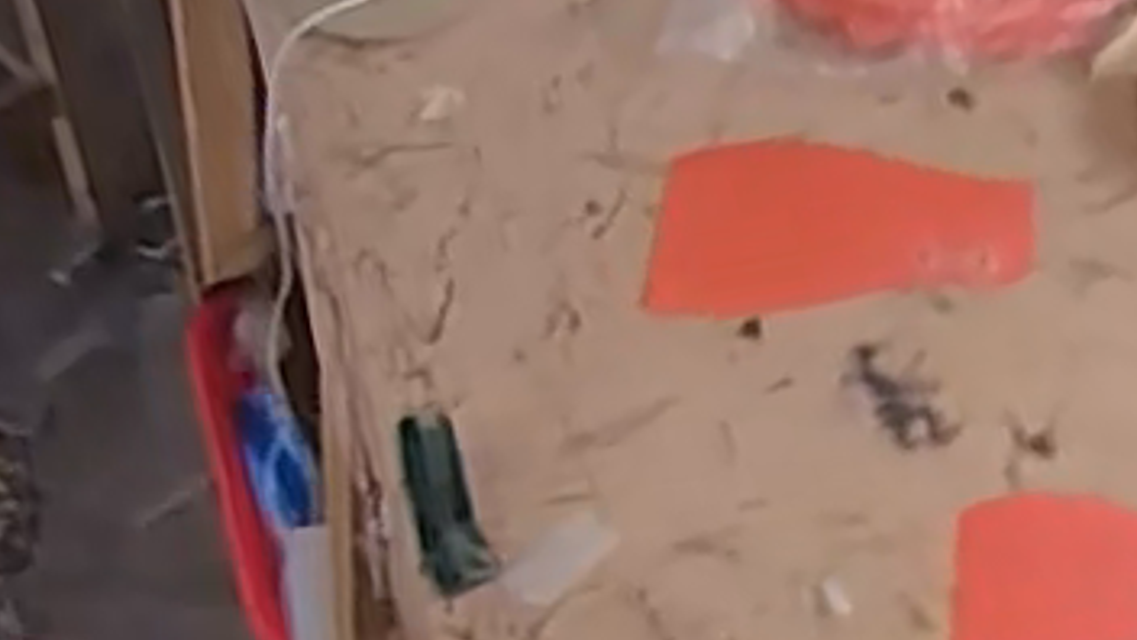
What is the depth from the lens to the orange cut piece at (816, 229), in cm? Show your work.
Opposite edges: (653, 239), (1035, 205)
Physical size across the line of sight ≈ 11.6 cm
Apparent size = sqrt((1035 - 653)^2 + (239 - 205)^2) = 384 px
Focal length ≈ 1870 px
Distance from the camera = focal length * physical size / apparent size = 1870 * 11.6 / 384 = 56.5 cm
